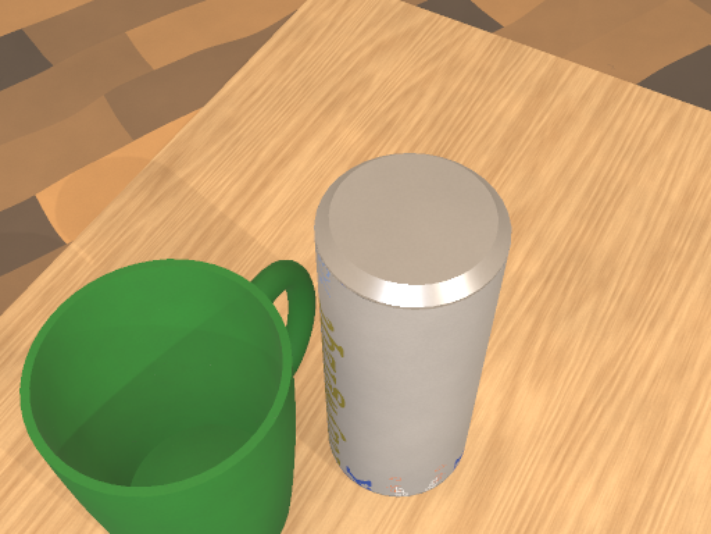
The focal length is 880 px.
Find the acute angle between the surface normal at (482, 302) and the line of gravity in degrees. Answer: 90
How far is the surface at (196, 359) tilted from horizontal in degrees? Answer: 86
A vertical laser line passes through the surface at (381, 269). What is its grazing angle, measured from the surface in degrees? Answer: 90
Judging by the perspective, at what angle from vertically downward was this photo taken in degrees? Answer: 36
